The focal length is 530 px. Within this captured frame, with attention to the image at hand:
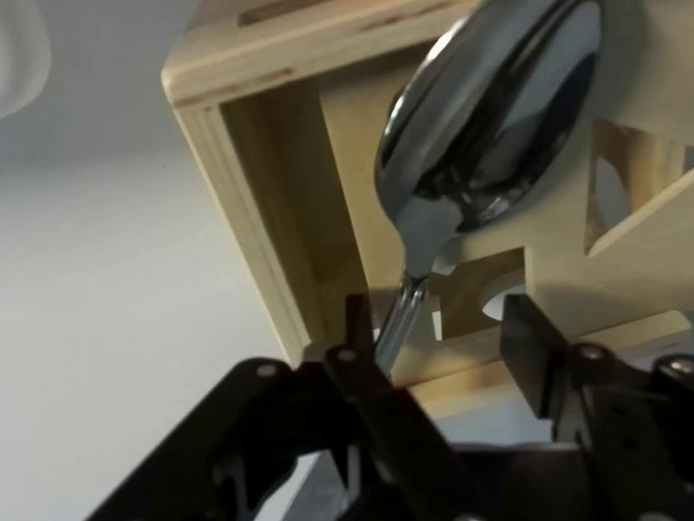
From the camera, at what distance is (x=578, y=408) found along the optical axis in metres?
0.10

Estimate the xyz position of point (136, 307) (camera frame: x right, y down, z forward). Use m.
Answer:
(-0.122, 0.027, 0.307)

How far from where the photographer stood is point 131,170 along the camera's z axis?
26.2cm

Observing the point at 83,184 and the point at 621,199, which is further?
the point at 83,184

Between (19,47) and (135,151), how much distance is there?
134 millimetres

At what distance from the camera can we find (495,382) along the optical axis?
19.3cm

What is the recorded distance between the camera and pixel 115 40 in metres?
0.23

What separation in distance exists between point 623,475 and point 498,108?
0.09 m

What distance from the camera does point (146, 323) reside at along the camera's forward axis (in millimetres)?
314

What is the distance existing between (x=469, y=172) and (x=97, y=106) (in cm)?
18.5

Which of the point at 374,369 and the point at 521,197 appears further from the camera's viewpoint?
the point at 521,197

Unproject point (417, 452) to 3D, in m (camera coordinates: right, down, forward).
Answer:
(0.011, 0.031, 0.086)

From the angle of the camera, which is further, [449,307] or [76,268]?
[76,268]

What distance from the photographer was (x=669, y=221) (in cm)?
17.6

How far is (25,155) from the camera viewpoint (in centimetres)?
25.0

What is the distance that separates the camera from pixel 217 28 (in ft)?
0.47

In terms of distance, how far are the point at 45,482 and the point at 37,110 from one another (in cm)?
27.6
